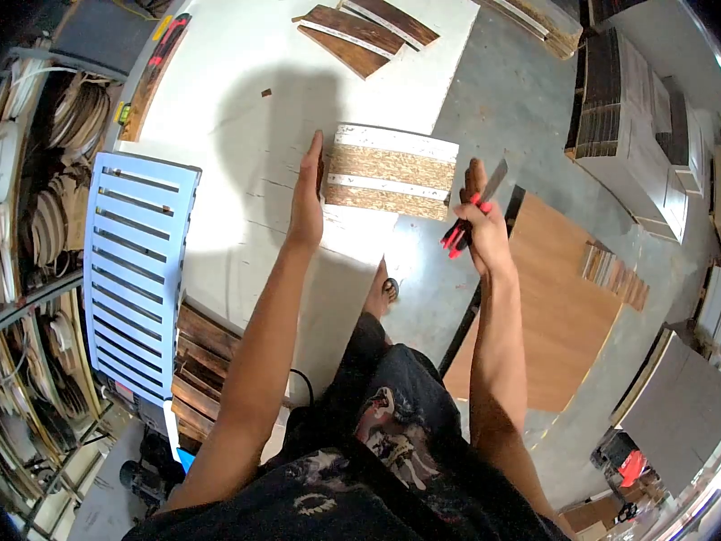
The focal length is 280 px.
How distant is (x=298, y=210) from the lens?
33.7 cm

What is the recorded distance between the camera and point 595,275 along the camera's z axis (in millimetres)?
1086

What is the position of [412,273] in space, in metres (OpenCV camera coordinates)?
(0.253, 0.015, 1.331)

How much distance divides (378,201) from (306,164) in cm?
12.8

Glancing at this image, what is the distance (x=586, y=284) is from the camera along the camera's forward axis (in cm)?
109.7

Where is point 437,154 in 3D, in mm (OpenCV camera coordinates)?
(114, -173, 378)

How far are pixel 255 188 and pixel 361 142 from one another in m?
0.203

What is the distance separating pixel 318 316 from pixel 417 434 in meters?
0.270

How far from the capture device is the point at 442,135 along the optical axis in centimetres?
122.2

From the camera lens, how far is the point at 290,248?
0.349 metres

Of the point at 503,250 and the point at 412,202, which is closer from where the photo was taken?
the point at 503,250

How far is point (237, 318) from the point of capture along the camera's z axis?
498 mm

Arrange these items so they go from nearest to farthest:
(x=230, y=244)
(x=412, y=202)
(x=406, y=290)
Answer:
(x=412, y=202), (x=230, y=244), (x=406, y=290)

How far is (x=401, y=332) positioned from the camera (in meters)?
1.336

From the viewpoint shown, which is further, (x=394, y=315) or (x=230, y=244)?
(x=394, y=315)

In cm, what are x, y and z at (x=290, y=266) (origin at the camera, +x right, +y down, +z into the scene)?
(-9.0, -0.5, 34.9)

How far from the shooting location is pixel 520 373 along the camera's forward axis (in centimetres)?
32.0

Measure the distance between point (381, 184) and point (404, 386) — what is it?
1.241 ft

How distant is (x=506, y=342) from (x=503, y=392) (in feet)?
0.234

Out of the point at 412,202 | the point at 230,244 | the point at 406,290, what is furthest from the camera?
the point at 406,290

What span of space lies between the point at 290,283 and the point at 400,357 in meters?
0.351

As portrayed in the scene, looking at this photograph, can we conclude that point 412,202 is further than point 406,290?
No

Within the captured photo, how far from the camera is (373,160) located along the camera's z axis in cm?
38.1
